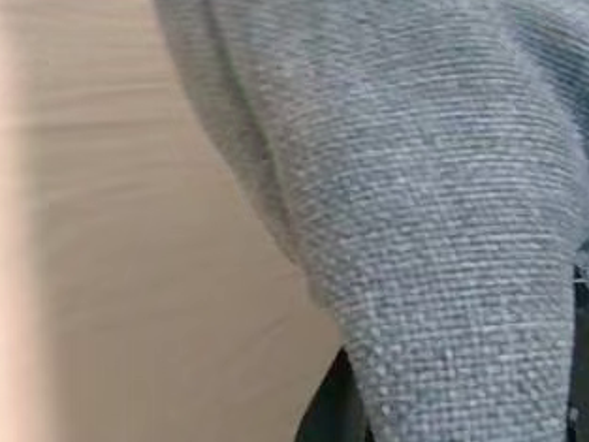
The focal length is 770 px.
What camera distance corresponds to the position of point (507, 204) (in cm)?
7.2

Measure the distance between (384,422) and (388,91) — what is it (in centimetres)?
3.1

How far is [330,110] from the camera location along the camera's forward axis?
0.249 ft

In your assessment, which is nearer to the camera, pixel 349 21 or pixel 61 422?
pixel 349 21

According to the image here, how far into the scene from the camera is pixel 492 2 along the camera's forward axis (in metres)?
0.083

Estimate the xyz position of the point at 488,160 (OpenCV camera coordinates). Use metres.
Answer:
(0.019, -0.006, 0.073)

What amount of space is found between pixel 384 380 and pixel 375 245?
12 mm

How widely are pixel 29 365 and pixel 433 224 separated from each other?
25.4 centimetres

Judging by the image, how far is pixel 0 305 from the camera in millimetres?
311

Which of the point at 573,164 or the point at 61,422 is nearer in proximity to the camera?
the point at 573,164

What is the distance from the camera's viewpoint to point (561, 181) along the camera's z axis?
0.078m

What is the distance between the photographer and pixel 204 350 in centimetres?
30.7

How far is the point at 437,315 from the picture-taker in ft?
0.222

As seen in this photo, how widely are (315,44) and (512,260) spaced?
0.030 meters

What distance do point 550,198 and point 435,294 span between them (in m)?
0.018

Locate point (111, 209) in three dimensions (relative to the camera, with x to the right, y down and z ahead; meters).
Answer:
(-0.078, -0.005, 0.352)

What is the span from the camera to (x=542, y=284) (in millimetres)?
71

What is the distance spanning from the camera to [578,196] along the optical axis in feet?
0.272

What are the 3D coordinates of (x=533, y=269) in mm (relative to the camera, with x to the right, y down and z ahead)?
(23, 5, 71)

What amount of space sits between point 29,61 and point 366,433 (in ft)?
1.267

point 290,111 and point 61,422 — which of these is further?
point 61,422
